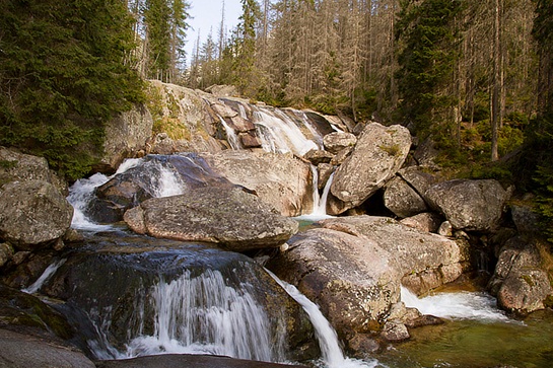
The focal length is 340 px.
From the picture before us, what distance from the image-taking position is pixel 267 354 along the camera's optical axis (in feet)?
21.4

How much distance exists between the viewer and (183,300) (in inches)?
249

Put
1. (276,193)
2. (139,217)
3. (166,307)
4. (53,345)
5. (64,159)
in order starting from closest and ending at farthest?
(53,345), (166,307), (139,217), (64,159), (276,193)

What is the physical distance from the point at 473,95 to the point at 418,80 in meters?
3.72

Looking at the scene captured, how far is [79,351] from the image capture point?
3.93m

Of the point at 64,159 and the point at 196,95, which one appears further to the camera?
the point at 196,95

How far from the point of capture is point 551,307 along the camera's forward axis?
938 centimetres

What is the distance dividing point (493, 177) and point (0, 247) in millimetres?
15840

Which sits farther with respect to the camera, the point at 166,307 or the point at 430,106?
the point at 430,106

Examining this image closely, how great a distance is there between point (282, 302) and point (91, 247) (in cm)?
435

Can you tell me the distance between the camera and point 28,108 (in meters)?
10.4

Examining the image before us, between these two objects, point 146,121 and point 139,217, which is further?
point 146,121

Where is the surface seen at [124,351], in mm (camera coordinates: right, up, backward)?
(-2534, -2782, -5606)

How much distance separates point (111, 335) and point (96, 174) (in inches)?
364

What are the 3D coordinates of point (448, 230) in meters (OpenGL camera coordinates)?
(6.40, -1.73, -12.72)

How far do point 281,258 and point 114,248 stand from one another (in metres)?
4.16

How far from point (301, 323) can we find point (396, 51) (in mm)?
26938

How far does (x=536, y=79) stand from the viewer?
17.4 meters

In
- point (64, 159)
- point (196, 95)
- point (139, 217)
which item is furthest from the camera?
point (196, 95)

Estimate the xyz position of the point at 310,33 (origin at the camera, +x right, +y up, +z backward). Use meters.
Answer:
(4.10, 17.97, -40.59)

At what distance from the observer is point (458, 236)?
12.6m

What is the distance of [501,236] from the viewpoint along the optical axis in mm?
12013

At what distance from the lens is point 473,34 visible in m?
17.4
